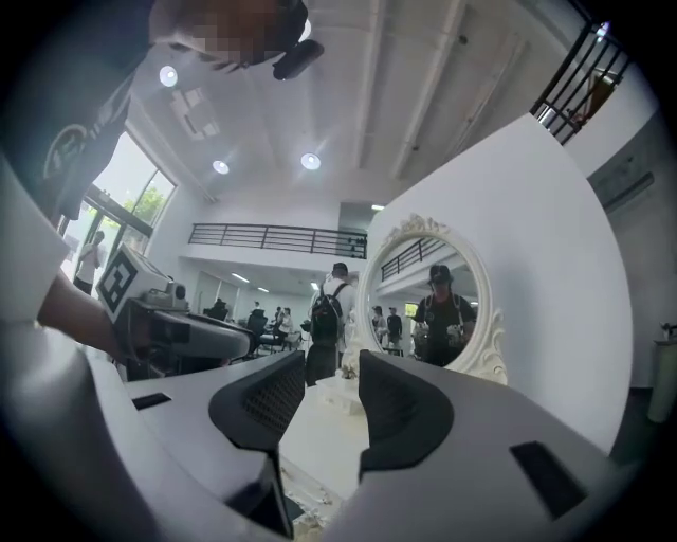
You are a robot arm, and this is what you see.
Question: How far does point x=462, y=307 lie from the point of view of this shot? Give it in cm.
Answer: 51.5 centimeters

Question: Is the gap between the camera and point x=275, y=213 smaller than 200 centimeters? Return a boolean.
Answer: false

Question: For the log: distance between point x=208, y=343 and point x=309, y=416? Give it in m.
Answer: 0.569 meters

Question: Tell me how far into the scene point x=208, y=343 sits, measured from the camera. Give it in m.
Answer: 0.124 meters

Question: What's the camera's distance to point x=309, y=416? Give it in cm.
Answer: 45.8 centimeters

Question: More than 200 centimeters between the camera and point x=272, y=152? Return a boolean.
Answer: true

